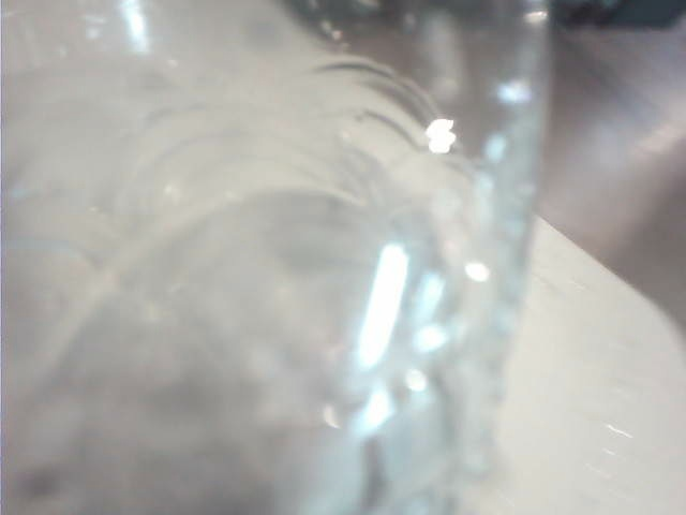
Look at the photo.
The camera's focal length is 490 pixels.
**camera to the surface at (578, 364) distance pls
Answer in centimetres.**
29.5 centimetres

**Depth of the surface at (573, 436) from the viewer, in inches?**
10.2 inches

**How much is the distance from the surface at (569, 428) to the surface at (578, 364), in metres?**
0.049 metres

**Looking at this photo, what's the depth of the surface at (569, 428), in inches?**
10.2 inches

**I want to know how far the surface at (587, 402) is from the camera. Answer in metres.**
0.280 metres

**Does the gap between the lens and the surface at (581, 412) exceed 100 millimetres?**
Yes

